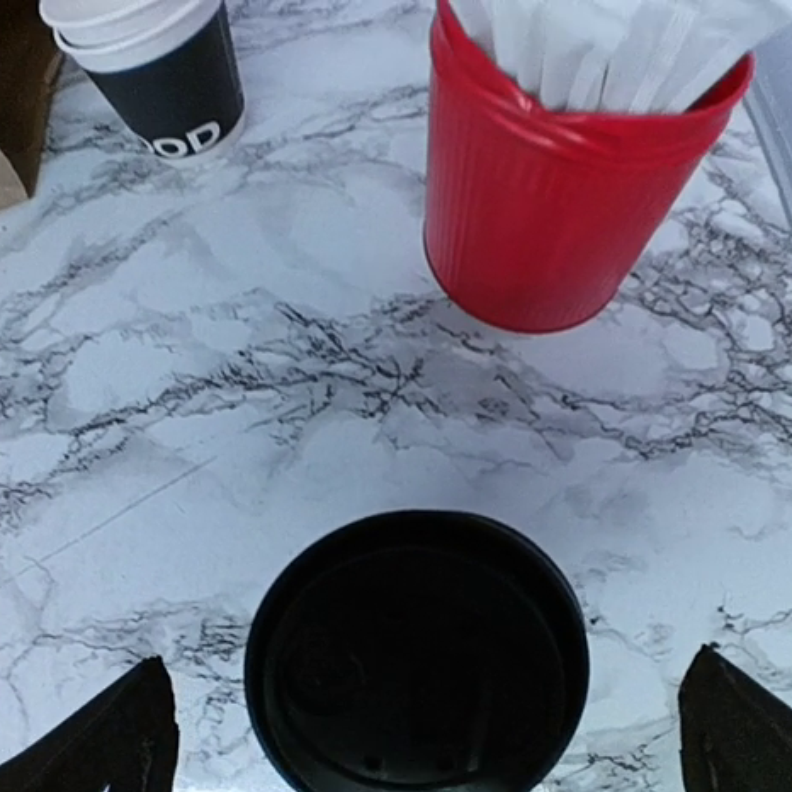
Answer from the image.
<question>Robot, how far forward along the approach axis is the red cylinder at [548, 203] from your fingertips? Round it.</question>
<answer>Roughly 5 in ahead of the tips.</answer>
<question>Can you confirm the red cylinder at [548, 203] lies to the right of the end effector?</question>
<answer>yes</answer>
